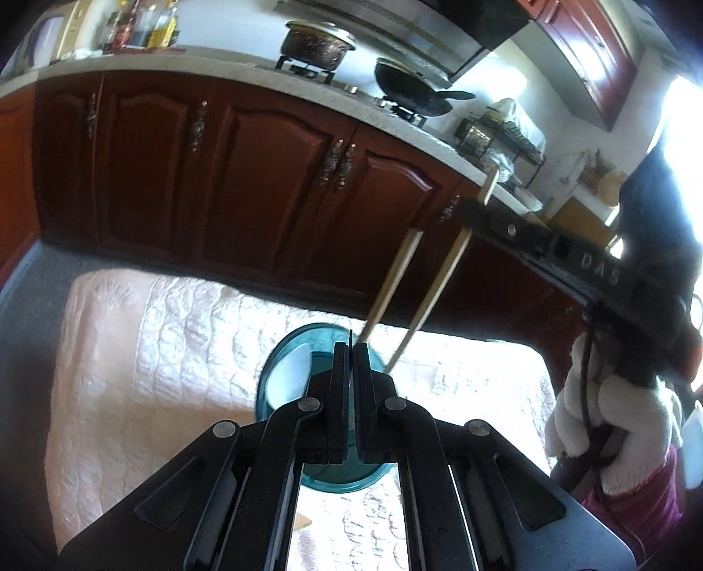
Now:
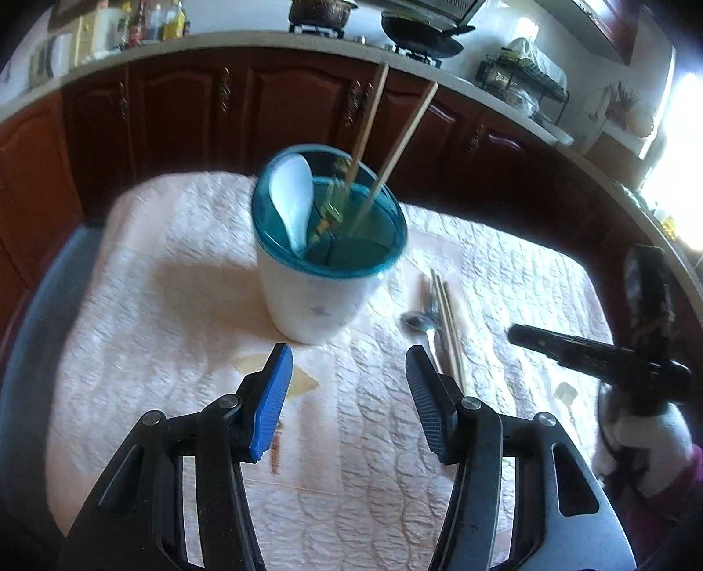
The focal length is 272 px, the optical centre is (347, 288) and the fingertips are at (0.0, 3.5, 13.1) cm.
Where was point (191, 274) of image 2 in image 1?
[172, 417]
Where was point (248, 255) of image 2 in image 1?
[230, 394]
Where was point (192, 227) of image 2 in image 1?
[164, 357]
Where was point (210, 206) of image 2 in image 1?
[183, 332]
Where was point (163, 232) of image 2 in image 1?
[133, 360]
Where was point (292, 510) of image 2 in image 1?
out of view
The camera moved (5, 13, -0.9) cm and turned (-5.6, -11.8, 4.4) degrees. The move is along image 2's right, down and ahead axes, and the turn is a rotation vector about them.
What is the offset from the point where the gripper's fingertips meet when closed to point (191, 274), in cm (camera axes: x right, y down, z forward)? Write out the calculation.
Match in image 1: (172, 417)
Lens distortion: too large to triangulate
Depth ≈ 25.2 cm
Right of the camera ≈ -16.4 cm
Down from the camera ≈ -1.4 cm
Offset = (right, down, depth) - fingertips = (-16.4, -1.4, 25.2) - (0.0, 3.5, 13.1) = (-16.4, -4.9, 12.1) cm
Between the fingers? no
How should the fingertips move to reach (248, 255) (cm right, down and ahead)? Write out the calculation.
Match in image 1: (230, 394)
Lens distortion: too large to triangulate
Depth ≈ 28.8 cm
Right of the camera ≈ -11.1 cm
Down from the camera ≈ -3.7 cm
Offset = (right, down, depth) - fingertips = (-11.1, -3.7, 28.8) - (0.0, 3.5, 13.1) = (-11.1, -7.2, 15.7) cm
Between the fingers? no
